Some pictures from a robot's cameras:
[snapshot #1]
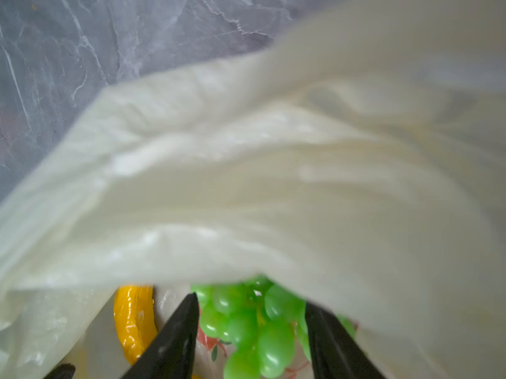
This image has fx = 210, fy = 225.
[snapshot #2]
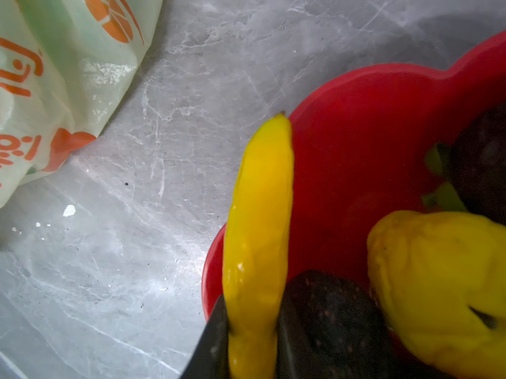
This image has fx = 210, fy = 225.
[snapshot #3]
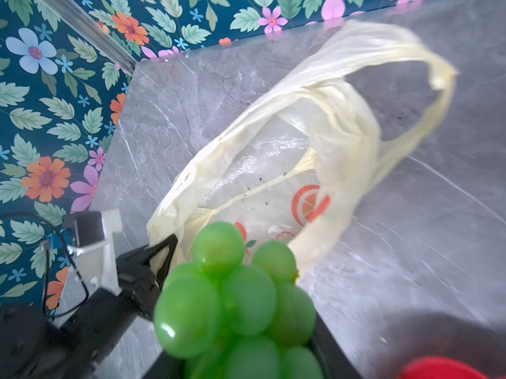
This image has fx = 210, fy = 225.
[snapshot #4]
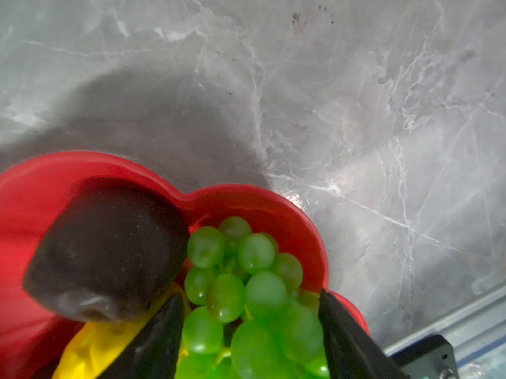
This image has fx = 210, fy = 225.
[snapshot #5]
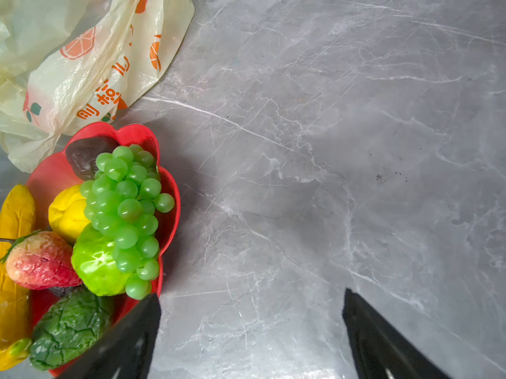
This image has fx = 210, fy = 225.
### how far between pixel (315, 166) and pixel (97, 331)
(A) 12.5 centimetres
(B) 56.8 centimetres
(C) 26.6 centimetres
C

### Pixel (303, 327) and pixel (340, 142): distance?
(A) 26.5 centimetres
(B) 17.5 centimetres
B

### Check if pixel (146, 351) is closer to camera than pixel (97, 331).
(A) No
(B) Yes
B

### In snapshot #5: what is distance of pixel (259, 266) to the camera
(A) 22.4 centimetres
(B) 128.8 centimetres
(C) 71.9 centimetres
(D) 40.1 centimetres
A

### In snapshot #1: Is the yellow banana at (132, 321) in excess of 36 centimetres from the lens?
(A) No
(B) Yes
A

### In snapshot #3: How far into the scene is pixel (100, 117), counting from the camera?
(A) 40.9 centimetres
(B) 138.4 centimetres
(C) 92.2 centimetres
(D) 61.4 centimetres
D

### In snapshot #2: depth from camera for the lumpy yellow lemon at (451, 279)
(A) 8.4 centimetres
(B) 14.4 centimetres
A

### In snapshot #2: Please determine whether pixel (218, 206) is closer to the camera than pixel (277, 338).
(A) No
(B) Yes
A

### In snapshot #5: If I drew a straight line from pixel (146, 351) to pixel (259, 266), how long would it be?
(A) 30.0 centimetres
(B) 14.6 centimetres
B

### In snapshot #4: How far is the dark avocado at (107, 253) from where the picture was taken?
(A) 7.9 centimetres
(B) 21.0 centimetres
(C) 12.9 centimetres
A

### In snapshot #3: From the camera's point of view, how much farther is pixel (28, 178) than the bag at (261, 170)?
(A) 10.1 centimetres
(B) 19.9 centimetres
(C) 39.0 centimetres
A

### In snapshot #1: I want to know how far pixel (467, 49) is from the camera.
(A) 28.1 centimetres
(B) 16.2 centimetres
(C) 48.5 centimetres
B

